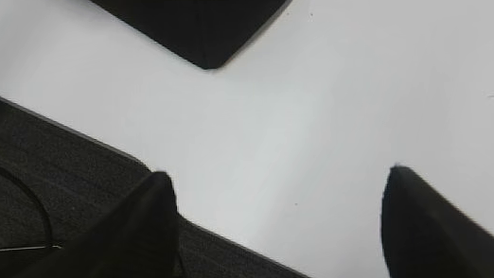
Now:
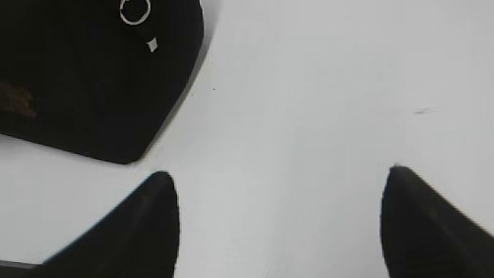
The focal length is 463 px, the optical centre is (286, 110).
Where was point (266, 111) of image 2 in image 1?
[359, 53]
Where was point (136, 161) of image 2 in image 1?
[216, 69]
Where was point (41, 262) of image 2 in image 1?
[106, 140]
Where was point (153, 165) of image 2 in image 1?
[230, 77]
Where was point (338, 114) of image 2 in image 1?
[435, 79]
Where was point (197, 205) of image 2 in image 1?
[264, 131]
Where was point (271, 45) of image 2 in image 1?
out of view
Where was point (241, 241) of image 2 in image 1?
[299, 180]
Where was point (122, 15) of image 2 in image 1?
out of view
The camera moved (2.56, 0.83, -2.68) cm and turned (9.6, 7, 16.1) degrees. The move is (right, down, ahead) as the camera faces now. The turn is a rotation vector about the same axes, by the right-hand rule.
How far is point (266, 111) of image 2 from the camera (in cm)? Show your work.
Same point in image 1: (359, 53)
Lens distortion: small
With the camera's turn undone = (359, 53) rotated by (-9.6, -7, -16.1) degrees = (295, 120)
Parallax in x = 295 - 266 = 29 px
Pixels from centre = 295 - 286 = 9 px
Depth = (focal length * move right - pixels from centre * move ahead) / parallax = (463 * 2.56 - 9 * (-2.68)) / 29 = (1185.28 - (-24.12)) / 29 = 1209.4 / 29 = 41.7 cm
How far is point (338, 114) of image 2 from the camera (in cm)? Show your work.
Same point in image 1: (435, 79)
Lens distortion: small
With the camera's turn undone = (435, 79) rotated by (-9.6, -7, -16.1) degrees = (372, 125)
Parallax in x = 372 - 338 = 34 px
Pixels from centre = 372 - 286 = 86 px
Depth = (focal length * move right - pixels from centre * move ahead) / parallax = (463 * 2.56 - 86 * (-2.68)) / 34 = (1185.28 - (-230.48)) / 34 = 1415.76 / 34 = 41.6 cm
